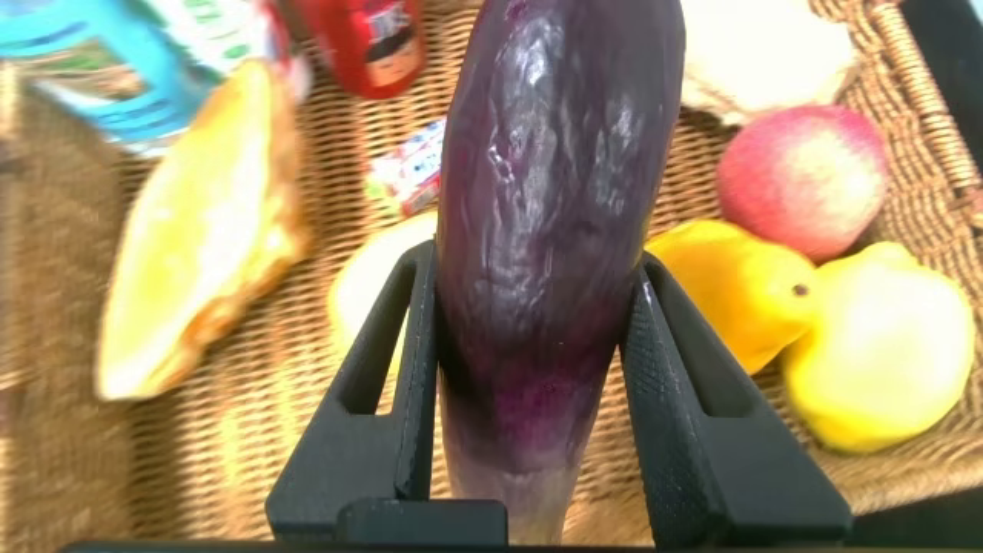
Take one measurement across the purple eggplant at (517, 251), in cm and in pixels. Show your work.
Physical size: about 3.9 cm
Opposite edges: (438, 231), (633, 282)
Size in pixels = sqrt((633 - 438)^2 + (282 - 231)^2) = 202 px
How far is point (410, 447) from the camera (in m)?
0.072
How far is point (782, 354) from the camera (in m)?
0.218
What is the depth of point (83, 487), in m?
0.204
